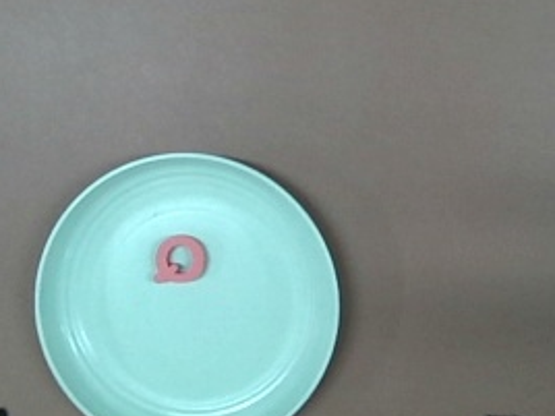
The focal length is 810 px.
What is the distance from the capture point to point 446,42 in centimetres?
52.3

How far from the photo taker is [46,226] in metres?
0.555

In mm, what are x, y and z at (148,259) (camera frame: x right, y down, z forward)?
(-87, 34, 547)

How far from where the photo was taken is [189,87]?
538mm

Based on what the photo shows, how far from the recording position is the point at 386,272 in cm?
54.3

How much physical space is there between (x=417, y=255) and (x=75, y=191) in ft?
0.772

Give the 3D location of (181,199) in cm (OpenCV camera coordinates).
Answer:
(-6.4, -0.6, 54.0)

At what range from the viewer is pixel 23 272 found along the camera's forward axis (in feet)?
1.834

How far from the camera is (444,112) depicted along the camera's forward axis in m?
0.528

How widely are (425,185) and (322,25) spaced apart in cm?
12.7

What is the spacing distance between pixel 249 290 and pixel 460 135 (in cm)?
17.5

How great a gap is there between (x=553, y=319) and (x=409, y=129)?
0.528ft

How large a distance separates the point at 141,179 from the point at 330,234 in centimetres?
13.1

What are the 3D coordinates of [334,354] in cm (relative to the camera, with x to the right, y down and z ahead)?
(3.9, 9.9, 55.2)

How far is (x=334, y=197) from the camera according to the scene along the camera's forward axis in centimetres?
54.0

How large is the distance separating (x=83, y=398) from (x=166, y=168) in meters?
0.162

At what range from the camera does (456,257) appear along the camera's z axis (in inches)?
21.20

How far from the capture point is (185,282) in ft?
1.785
